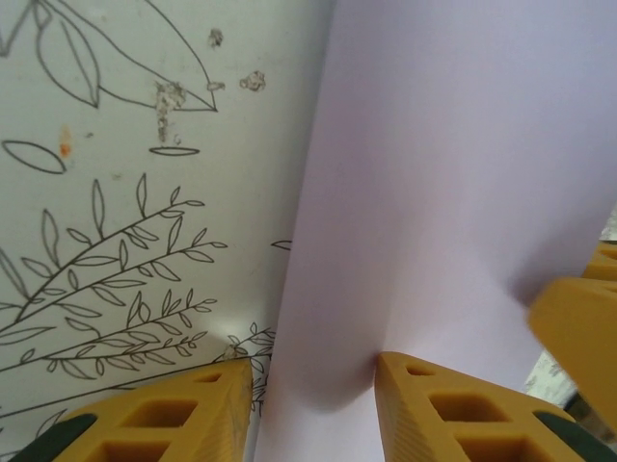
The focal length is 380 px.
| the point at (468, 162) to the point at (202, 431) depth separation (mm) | 22 |
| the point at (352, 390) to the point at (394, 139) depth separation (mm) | 25 |
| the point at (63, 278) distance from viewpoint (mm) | 61 |
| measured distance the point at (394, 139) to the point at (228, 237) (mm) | 37 |
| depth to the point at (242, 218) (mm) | 75 |
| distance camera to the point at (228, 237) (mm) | 75 |
